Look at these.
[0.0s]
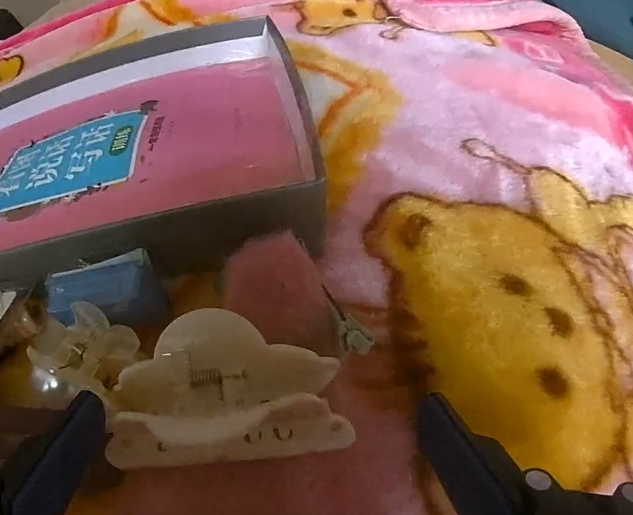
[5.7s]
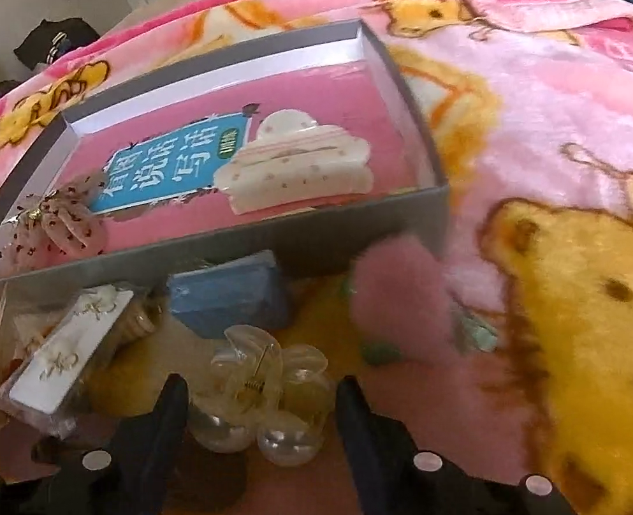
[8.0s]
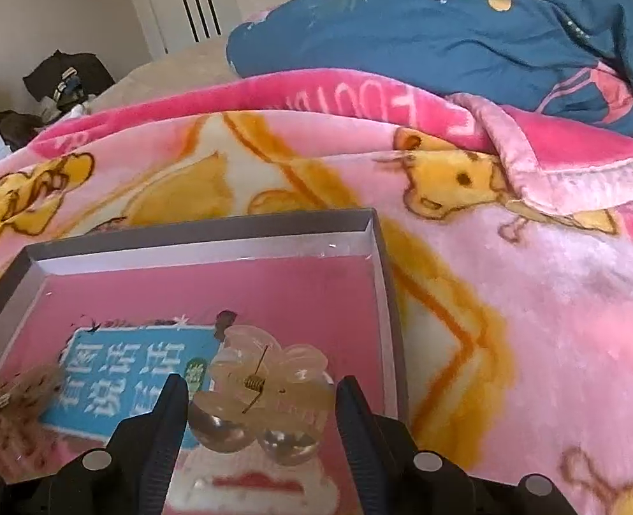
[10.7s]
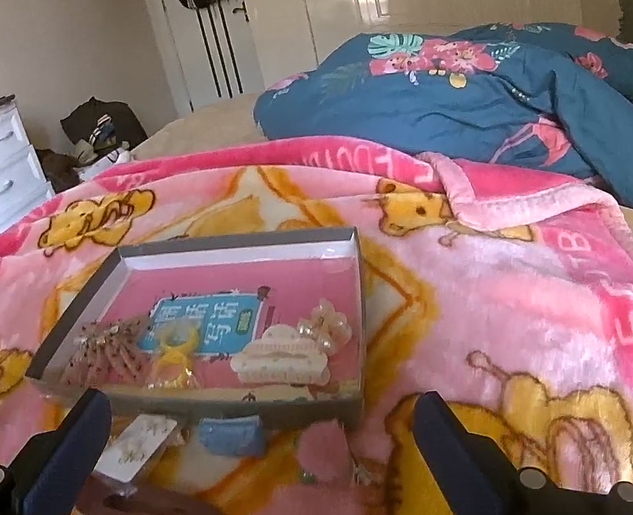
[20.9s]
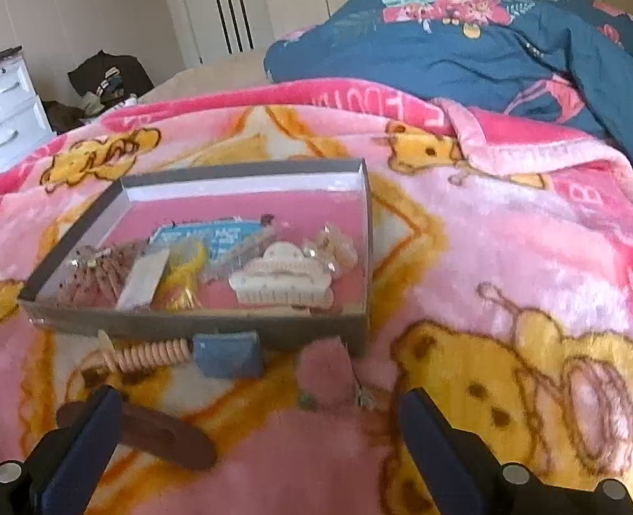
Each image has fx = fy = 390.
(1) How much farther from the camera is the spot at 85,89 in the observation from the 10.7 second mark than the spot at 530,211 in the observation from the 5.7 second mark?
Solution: 1.896 metres
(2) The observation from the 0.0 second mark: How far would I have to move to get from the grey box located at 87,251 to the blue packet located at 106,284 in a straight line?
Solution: 0.019 metres
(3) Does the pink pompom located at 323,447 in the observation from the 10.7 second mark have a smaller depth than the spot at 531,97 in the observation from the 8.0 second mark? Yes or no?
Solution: yes
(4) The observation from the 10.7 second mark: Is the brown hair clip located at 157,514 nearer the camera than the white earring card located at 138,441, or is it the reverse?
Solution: the brown hair clip
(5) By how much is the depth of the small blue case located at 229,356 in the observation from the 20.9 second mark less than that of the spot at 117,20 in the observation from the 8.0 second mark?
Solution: 2.074 metres
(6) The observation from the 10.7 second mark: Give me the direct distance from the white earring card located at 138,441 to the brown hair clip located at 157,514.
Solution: 0.057 metres
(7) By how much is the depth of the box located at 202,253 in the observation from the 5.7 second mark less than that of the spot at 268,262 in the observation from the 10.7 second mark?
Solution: 0.301 metres
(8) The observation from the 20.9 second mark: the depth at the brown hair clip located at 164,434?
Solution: 0.198 metres
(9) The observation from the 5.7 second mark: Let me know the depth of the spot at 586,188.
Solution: 0.164 metres
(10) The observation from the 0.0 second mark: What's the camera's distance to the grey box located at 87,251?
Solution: 0.131 metres
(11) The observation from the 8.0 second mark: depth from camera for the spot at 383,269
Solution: 0.226 metres
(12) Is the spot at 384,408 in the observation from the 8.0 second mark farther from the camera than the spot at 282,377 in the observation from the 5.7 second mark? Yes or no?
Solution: yes
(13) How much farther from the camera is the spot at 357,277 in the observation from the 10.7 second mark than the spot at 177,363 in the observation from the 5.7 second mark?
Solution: 0.253 metres
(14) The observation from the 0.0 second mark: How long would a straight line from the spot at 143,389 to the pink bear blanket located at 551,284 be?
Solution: 0.158 metres
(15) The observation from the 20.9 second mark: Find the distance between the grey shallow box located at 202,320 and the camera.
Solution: 0.248 metres
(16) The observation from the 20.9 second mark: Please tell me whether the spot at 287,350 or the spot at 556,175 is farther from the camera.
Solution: the spot at 556,175
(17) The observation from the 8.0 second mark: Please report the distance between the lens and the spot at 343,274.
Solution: 0.265 metres
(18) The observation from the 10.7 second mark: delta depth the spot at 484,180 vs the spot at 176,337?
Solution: 0.158 metres
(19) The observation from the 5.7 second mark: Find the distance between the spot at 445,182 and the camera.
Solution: 0.140 metres
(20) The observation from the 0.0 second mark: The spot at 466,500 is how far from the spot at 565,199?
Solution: 0.164 metres
